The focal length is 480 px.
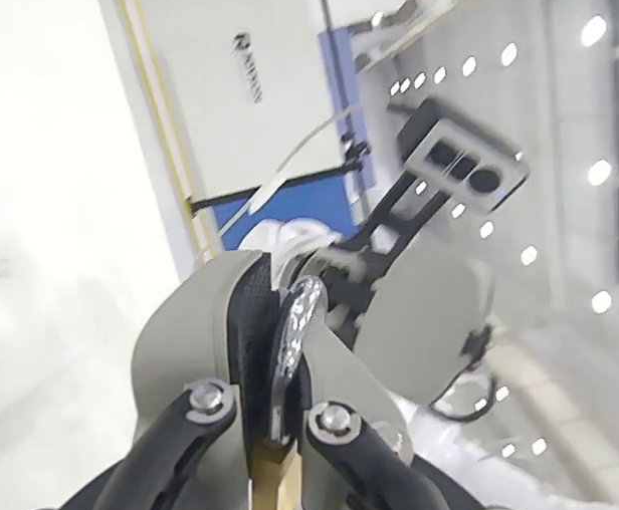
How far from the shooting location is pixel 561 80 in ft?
17.586

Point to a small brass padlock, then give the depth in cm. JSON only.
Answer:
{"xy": [272, 494], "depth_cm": 10.7}

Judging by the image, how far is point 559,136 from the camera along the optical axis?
5.556 meters

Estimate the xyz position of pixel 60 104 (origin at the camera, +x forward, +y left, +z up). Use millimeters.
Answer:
(452, 235, 143)

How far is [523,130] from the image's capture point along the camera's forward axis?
19.667 ft

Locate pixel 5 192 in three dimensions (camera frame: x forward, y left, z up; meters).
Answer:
(0.342, 0.223, 0.047)

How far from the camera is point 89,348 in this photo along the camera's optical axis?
421mm

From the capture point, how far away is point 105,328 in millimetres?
459

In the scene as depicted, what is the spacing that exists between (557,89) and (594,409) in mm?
3767

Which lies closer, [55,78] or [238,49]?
[55,78]

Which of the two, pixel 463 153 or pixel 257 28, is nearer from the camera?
pixel 463 153

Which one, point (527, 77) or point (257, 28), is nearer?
point (257, 28)

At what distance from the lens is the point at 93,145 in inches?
20.22

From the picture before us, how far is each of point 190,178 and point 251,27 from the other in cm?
98.3

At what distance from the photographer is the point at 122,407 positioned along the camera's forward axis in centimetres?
46.4

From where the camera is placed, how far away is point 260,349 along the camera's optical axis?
111 millimetres

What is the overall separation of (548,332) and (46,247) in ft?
22.503

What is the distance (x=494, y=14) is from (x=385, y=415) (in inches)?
271.89
